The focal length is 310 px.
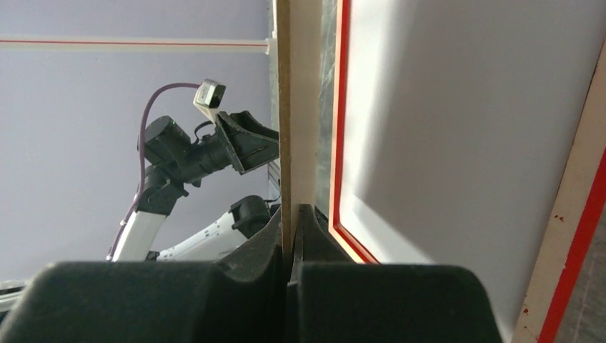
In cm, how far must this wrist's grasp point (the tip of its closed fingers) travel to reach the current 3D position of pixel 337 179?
36.4

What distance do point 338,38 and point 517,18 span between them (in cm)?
24.8

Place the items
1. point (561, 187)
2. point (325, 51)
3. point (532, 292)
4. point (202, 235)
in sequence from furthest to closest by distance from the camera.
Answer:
1. point (202, 235)
2. point (325, 51)
3. point (532, 292)
4. point (561, 187)

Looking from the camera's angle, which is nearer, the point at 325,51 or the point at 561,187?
the point at 561,187

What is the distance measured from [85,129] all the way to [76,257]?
0.372 meters

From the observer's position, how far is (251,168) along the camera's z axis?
0.500m

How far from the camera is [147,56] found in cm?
76.2

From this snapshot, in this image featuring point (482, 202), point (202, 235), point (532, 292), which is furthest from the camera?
point (202, 235)

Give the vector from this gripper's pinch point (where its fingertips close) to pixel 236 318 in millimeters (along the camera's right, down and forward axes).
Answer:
(-5, 3, -104)

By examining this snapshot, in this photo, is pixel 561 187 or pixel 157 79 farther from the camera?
pixel 157 79

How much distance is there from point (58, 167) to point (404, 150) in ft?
2.808

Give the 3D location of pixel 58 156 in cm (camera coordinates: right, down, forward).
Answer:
(-62.6, -3.5, 76.8)

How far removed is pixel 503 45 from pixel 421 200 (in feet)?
0.548

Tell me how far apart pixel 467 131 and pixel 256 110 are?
70.8 cm

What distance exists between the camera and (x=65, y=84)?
72.4 cm

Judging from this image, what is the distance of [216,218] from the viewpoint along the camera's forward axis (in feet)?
3.182

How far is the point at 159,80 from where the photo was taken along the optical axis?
2.587ft

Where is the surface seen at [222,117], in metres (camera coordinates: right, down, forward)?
(-0.131, -0.080, 0.470)

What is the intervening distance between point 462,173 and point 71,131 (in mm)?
876

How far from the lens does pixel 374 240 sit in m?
0.441

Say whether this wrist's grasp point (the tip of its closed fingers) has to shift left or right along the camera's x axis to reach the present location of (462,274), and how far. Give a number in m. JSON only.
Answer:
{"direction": "right", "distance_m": 0.022}

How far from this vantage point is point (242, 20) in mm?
814

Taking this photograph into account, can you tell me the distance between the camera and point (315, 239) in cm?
9.5

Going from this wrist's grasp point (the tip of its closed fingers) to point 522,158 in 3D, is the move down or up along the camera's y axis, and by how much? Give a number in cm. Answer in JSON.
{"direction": "up", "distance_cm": 2.7}

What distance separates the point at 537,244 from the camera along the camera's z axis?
22.5 centimetres

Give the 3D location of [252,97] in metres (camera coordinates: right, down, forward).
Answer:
(-0.160, -0.207, 0.887)

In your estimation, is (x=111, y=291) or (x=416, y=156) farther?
(x=416, y=156)
